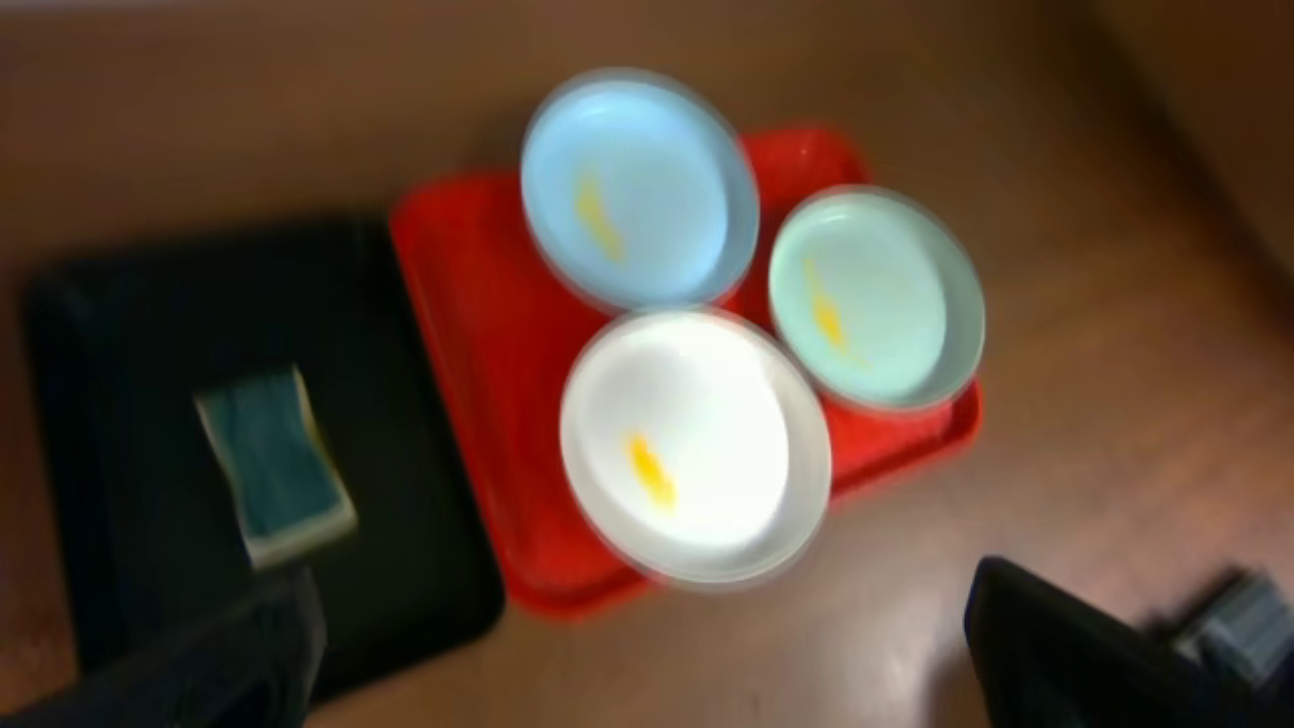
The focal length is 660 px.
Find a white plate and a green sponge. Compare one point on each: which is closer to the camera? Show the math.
White plate: at (694, 445), depth ≈ 45.1 cm
Green sponge: at (273, 466), depth ≈ 35.3 cm
Depths: 35.3 < 45.1
Answer: green sponge
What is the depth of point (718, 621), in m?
0.425
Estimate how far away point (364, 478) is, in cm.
38.6
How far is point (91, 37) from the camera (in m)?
0.439
